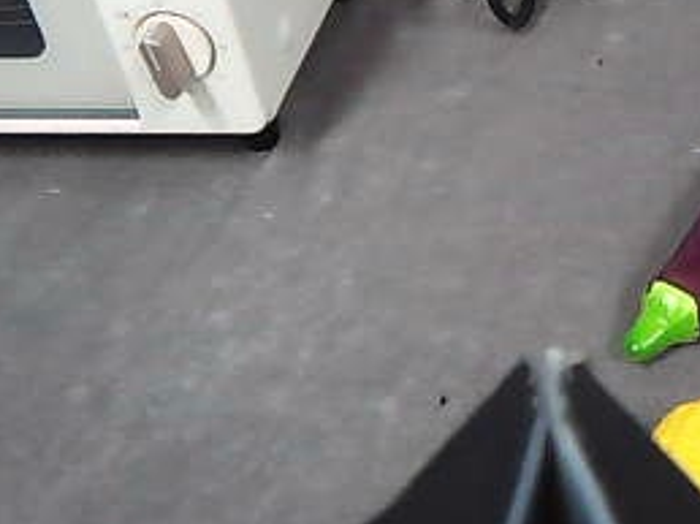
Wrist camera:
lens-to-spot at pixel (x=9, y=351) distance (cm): 56.5
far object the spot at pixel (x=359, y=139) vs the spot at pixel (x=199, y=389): spot at pixel (x=359, y=139)
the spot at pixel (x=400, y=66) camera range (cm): 66.8
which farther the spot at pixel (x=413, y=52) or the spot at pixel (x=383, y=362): spot at pixel (x=413, y=52)
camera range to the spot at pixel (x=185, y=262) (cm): 58.6
